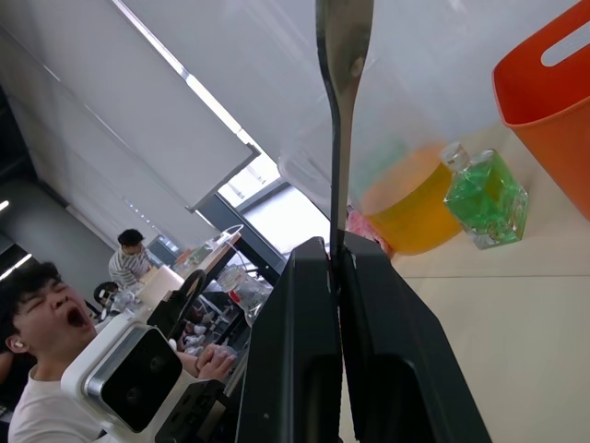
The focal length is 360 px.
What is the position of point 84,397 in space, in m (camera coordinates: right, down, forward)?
(-0.102, 0.087, 0.176)

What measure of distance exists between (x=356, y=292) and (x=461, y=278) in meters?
0.434

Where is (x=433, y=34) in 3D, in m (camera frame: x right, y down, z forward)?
(0.300, -0.395, 0.768)

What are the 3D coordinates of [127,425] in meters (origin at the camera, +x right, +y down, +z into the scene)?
(-0.084, 0.104, 0.182)

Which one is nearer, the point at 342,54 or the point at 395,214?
the point at 342,54

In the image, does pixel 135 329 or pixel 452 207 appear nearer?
pixel 135 329

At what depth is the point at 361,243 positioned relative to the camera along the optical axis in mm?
83

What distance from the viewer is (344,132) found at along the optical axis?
7.7 centimetres

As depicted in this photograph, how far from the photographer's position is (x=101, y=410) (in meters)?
0.178

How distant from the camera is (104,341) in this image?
0.186 m

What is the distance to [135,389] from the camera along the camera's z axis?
0.185m

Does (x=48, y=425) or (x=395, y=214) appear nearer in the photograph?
(x=395, y=214)

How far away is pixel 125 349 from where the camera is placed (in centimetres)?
18.3

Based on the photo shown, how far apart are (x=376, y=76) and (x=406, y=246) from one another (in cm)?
25.9

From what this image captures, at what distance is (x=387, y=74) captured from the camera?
0.504 metres

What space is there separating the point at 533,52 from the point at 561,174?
0.227 m

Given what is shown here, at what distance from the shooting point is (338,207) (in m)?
0.080

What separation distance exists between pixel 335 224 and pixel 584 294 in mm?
349

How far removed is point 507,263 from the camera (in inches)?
16.23

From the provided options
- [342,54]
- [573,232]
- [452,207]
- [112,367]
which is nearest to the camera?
[342,54]

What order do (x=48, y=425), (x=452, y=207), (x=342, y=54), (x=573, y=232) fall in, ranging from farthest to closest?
(x=48, y=425) > (x=452, y=207) > (x=573, y=232) > (x=342, y=54)

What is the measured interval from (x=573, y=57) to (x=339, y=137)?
52.3 cm

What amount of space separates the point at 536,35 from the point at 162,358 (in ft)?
1.798
